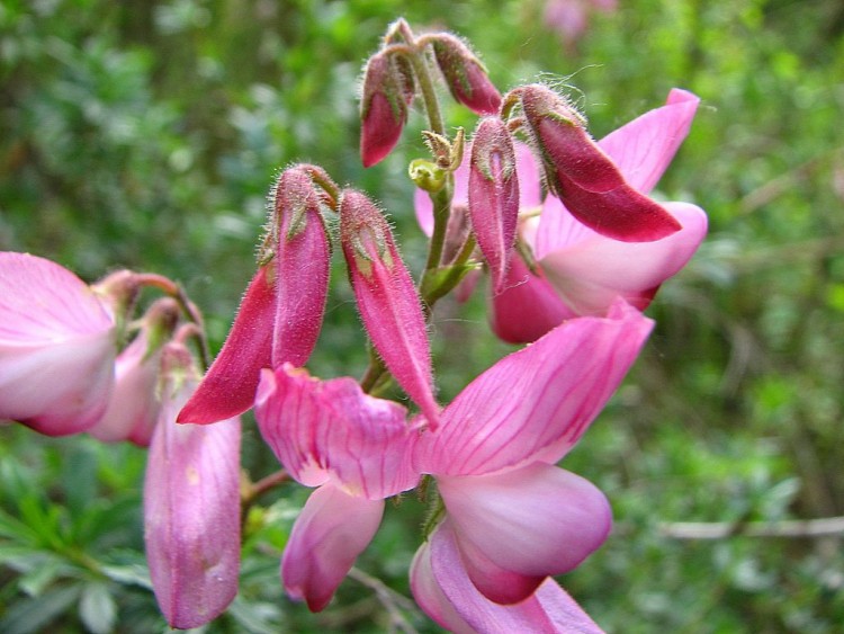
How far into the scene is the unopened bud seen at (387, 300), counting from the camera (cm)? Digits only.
7.4
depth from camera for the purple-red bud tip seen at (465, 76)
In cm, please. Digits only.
8.6
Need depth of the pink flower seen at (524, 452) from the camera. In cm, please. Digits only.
7.1
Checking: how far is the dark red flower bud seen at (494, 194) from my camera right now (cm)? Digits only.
7.5
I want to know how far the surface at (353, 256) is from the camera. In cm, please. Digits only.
7.5
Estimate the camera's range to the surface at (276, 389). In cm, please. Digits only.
6.7
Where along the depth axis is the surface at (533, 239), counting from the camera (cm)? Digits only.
8.5
